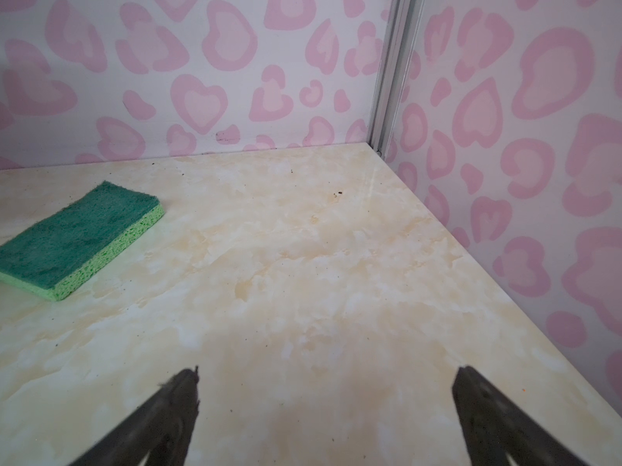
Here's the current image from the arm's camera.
Operator: Hey, which is nearer the camera, the green sponge @ (71, 238) or the point at (415, 211)? Reply in plain English.
Robot: The green sponge @ (71, 238) is closer to the camera.
Operator: Tell me by how much the point at (458, 298) is farther from the camera than the point at (216, 372). Reply in plain English.
Robot: Around 0.056 meters deeper.
Operator: Does the point at (308, 300) fall at a range of less than 0.4 meters from the camera? (yes/no)
Robot: yes
